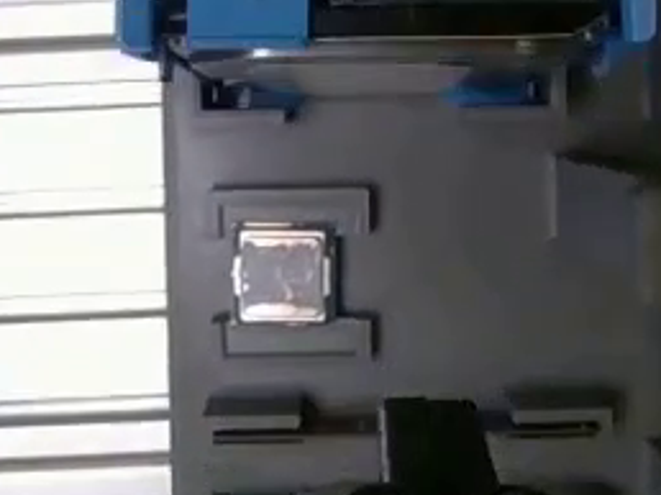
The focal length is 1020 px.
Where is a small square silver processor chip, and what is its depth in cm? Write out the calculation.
Pixel: (285, 260)
Edge pixels: (283, 226), (283, 324)
Span in pixels = 324 - 226 = 98 px
Real span: about 3.5 cm
Distance from the camera = focal length * real span / span in pixels = 1020 * 3.5 / 98 = 36.4 cm
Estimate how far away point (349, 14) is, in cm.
22.1
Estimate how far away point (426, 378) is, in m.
0.372
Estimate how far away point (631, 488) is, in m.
0.375
